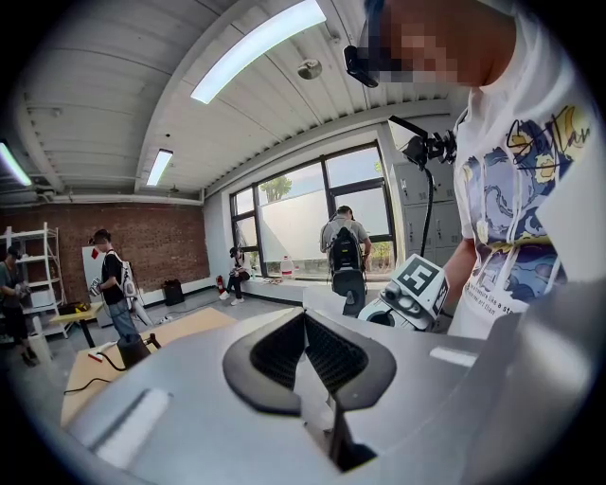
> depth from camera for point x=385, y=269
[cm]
207.3 centimetres
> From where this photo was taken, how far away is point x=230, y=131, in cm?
165.1 centimetres
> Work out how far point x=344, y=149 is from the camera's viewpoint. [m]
2.118 metres
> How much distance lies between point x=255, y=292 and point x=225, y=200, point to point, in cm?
240.8 centimetres
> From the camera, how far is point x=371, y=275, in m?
2.168 metres
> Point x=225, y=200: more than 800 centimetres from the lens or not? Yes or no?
No
